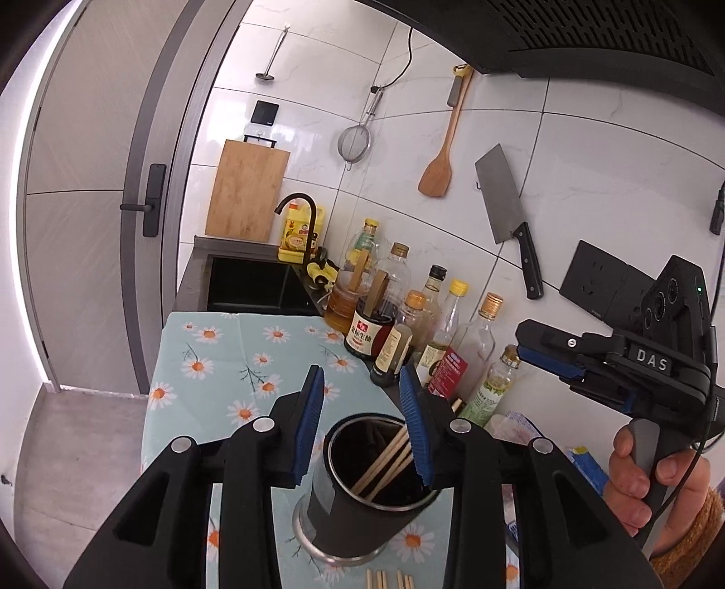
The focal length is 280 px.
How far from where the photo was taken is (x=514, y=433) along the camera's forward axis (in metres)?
0.315

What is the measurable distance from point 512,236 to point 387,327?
311 millimetres

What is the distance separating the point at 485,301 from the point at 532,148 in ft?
0.973

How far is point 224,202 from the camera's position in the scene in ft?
2.890

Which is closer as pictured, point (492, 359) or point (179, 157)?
point (492, 359)

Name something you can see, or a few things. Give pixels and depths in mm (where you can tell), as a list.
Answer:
- black sink (253, 286): 1013 mm
- cleaver (507, 216): 425 mm
- black metal utensil cup (362, 494)
- daisy-print cloth (217, 361): 457 mm

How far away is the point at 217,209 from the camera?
2.883 ft

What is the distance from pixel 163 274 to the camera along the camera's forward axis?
91.7cm

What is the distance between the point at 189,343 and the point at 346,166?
0.879 metres

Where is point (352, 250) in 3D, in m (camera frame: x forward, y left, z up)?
(0.751, 0.032, 0.142)

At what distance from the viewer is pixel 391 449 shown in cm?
24.2

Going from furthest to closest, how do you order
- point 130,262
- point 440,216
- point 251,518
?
point 130,262 → point 440,216 → point 251,518

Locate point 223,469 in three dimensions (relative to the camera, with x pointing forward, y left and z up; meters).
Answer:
(0.063, 0.040, -0.048)

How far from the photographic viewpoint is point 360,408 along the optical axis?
0.473 m

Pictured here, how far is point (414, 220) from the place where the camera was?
66.3 cm

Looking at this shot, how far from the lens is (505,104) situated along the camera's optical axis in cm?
41.1

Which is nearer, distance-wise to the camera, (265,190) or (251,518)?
(251,518)

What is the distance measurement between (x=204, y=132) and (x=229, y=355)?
81.1 cm
